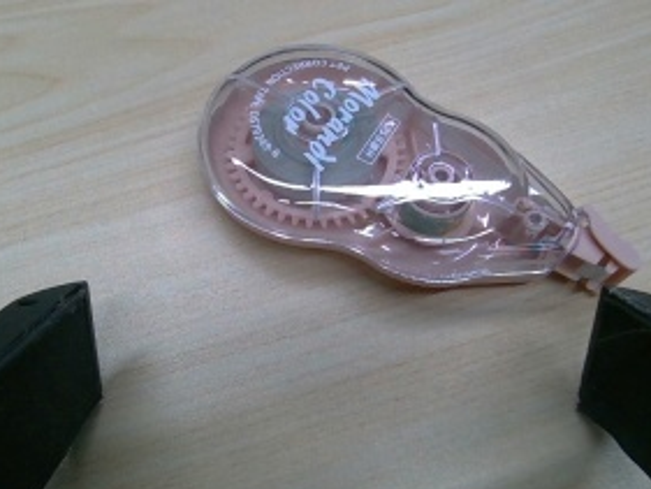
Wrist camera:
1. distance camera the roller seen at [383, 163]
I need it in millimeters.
105 mm
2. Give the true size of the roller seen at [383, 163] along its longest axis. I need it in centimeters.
9 cm
